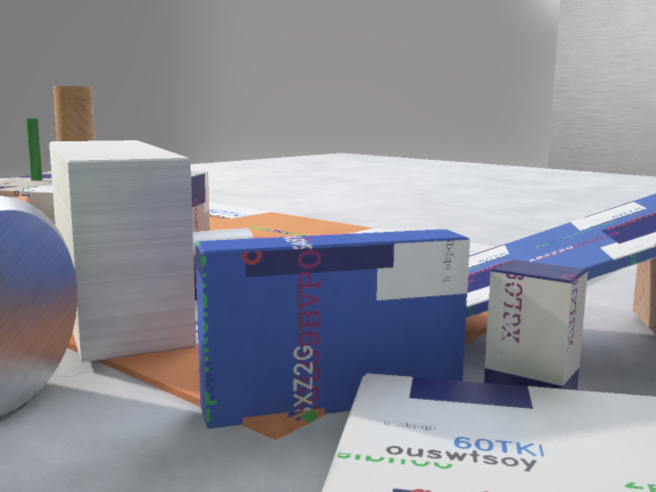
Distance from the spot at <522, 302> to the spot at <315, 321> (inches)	2.6
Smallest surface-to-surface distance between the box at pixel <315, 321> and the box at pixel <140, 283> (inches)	2.0
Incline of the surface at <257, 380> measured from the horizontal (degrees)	90
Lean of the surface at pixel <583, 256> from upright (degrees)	68
